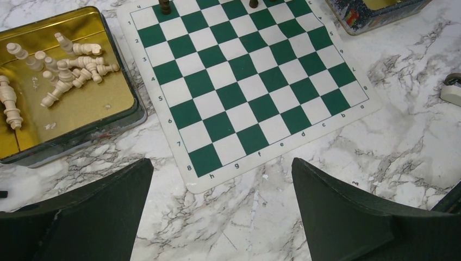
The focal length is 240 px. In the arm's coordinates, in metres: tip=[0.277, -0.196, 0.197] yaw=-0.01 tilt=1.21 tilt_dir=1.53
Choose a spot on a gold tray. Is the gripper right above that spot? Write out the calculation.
Gold tray: pixel (92, 103)
Going straight down, the gripper lands at: (216, 191)
Error right in the picture ≈ -0.181 m
Error up in the picture ≈ 0.123 m
Picture right, in the arm's axes = (cos(yaw), sin(yaw)) = (cos(-0.01), sin(-0.01)) = (1.000, -0.010)
Picture up, in the arm's axes = (-sin(yaw), cos(yaw)) = (0.010, 1.000)
Move = error right * picture right + error up * picture up = -0.181 * (1.000, -0.010) + 0.123 * (0.010, 1.000) = (-0.180, 0.125) m
New position = tip + move = (0.277, -0.196) + (-0.180, 0.125) = (0.097, -0.071) m
Distance to move = sqrt((-0.180)^2 + 0.125^2) = 0.219 m
Lined up (within 0.02 m)? 0.219 >= 0.02, so no
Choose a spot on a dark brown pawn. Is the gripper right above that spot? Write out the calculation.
Dark brown pawn: pixel (165, 11)
Going straight down, the gripper lands at: (216, 191)
Error right in the picture ≈ -0.089 m
Error up in the picture ≈ 0.289 m
Picture right, in the arm's axes = (cos(yaw), sin(yaw)) = (cos(-0.01), sin(-0.01)) = (1.000, -0.010)
Picture up, in the arm's axes = (-sin(yaw), cos(yaw)) = (0.010, 1.000)
Move = error right * picture right + error up * picture up = -0.089 * (1.000, -0.010) + 0.289 * (0.010, 1.000) = (-0.086, 0.290) m
New position = tip + move = (0.277, -0.196) + (-0.086, 0.290) = (0.191, 0.094) m
Distance to move = sqrt((-0.086)^2 + 0.290^2) = 0.302 m
Lined up (within 0.02 m)? 0.302 >= 0.02, so no
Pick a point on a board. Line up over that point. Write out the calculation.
Board: pixel (256, 82)
Going straight down, the gripper lands at: (216, 191)
Error right in the picture ≈ 0.061 m
Error up in the picture ≈ 0.165 m
Picture right, in the arm's axes = (cos(yaw), sin(yaw)) = (cos(-0.01), sin(-0.01)) = (1.000, -0.010)
Picture up, in the arm's axes = (-sin(yaw), cos(yaw)) = (0.010, 1.000)
Move = error right * picture right + error up * picture up = 0.061 * (1.000, -0.010) + 0.165 * (0.010, 1.000) = (0.063, 0.164) m
New position = tip + move = (0.277, -0.196) + (0.063, 0.164) = (0.340, -0.032) m
Distance to move = sqrt(0.063^2 + 0.164^2) = 0.176 m
Lined up already (within 0.02 m)? 0.176 >= 0.02, so no
